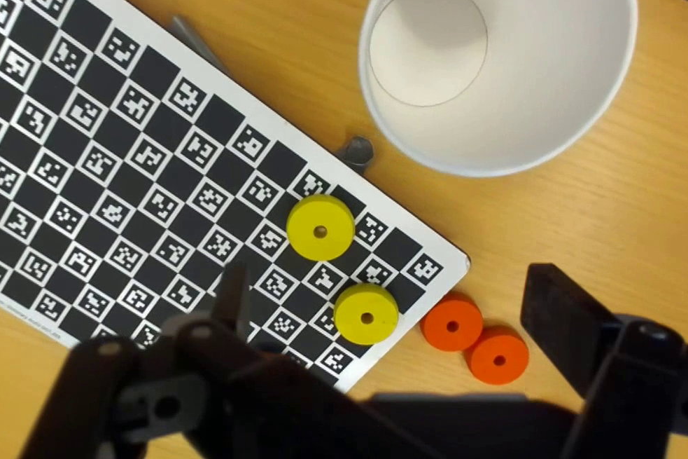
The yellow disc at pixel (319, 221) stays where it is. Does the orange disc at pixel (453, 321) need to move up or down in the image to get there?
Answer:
Up
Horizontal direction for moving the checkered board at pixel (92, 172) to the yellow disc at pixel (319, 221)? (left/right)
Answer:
Right
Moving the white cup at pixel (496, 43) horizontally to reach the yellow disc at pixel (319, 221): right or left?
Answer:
Left
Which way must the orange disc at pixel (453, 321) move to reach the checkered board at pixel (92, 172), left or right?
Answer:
Left
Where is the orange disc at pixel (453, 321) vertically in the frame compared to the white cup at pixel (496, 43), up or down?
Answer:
Down
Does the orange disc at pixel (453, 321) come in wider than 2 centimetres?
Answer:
Yes
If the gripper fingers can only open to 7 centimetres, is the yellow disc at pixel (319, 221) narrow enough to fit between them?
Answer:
Yes
